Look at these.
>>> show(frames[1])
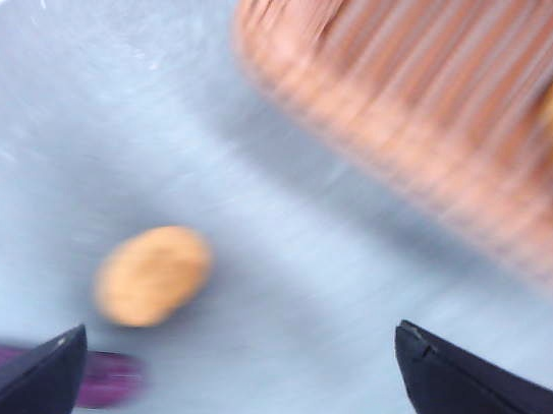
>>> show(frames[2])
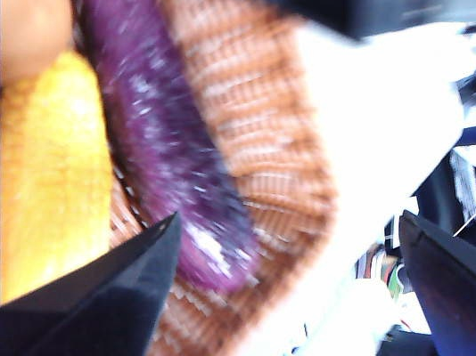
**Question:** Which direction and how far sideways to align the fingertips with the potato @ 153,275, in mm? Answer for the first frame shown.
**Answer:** left 66 mm

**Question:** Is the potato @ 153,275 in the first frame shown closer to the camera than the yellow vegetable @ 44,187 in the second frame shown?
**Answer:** no

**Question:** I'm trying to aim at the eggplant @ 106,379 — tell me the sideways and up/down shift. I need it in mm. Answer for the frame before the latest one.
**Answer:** left 97 mm, down 136 mm

